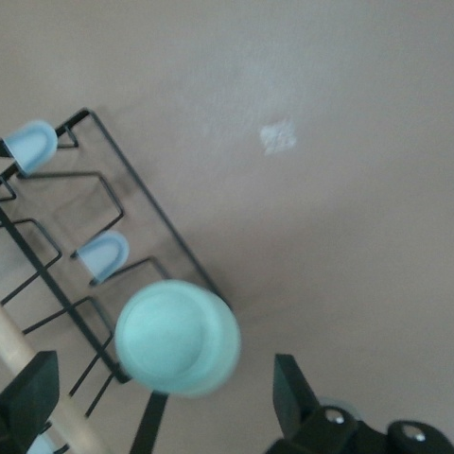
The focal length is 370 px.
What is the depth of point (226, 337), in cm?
20.2
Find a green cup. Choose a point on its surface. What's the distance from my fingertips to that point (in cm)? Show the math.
Where the fingertips would meet: pixel (169, 361), depth: about 16.4 cm
Green cup: pixel (177, 337), depth: about 19.7 cm
Ahead = object depth - fingertip depth = 19.7 - 16.4 = 3.3 cm
Right of the fingertips: about 0.2 cm
Down from the fingertips: about -0.1 cm
Straight-line distance = sqrt(ahead^2 + right^2 + down^2) = sqrt(3.3^2 + 0.2^2 + (-0.1)^2) = 3.3 cm
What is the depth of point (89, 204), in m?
0.34
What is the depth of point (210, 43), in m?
0.31
